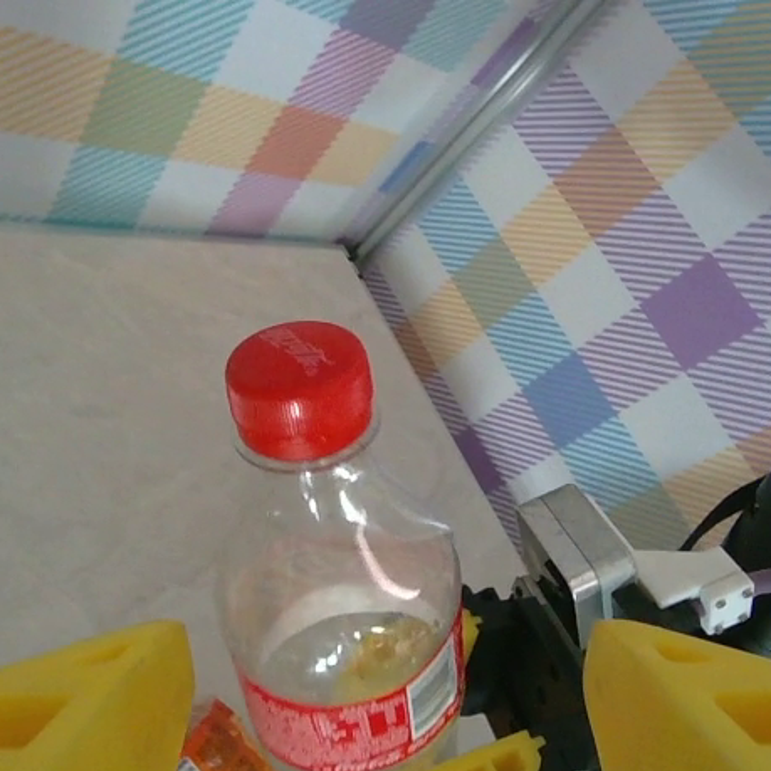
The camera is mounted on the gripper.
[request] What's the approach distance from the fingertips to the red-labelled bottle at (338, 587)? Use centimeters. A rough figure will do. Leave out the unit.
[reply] 5
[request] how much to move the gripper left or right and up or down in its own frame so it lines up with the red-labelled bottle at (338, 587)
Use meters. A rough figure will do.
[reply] left: 0.01; down: 0.03
